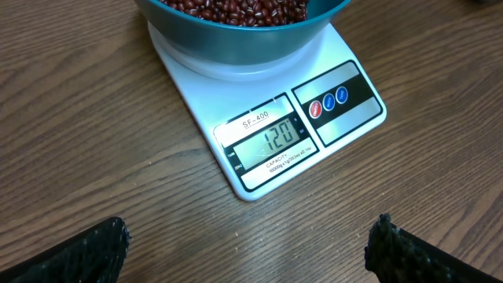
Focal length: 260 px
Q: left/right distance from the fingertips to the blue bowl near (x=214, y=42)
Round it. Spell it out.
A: left by two centimetres
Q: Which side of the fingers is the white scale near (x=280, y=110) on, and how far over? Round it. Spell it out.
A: right by two centimetres
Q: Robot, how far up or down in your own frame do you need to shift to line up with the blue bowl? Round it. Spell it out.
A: up by six centimetres
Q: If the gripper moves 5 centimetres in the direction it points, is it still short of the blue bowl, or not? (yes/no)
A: yes
